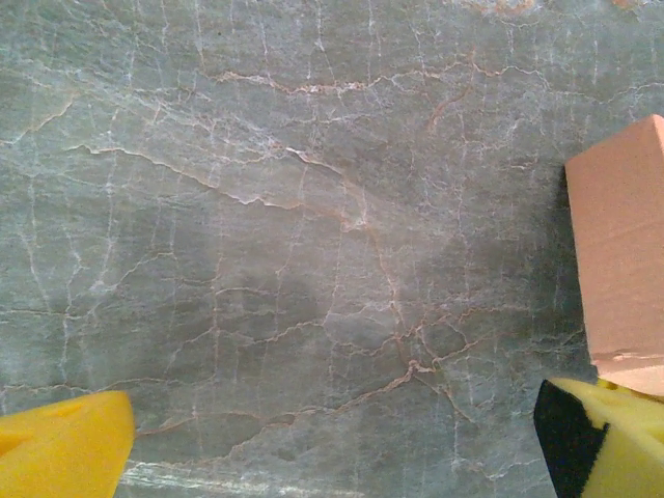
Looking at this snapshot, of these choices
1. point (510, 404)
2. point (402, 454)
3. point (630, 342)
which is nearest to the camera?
point (630, 342)

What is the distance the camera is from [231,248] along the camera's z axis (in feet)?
0.475

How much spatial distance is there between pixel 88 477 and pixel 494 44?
0.693ft

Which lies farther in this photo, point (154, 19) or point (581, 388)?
point (154, 19)

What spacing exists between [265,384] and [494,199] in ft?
0.423

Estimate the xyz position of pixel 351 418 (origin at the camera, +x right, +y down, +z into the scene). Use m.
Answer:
(0.010, 0.069, 0.166)

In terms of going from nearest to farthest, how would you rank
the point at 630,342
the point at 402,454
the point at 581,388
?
the point at 581,388
the point at 630,342
the point at 402,454

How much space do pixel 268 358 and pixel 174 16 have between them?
4.83 inches

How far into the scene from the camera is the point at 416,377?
0.176 m

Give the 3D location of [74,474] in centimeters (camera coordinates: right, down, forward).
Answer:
(-4.5, 4.0, 7.2)

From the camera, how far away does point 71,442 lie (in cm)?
7.1

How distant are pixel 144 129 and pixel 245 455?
0.121 metres

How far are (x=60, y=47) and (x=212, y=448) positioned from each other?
141 mm

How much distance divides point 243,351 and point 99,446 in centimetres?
7.0

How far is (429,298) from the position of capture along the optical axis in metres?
0.177

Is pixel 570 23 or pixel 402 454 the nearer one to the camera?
pixel 402 454

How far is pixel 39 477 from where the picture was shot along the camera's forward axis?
0.064 m

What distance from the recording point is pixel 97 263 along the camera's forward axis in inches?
5.11

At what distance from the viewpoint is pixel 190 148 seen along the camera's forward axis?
13.8 cm

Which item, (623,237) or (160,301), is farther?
(623,237)

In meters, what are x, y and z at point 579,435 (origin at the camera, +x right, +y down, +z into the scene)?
(0.050, 0.037, 0.080)

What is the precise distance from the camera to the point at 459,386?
0.606ft

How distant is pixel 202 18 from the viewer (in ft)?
0.451
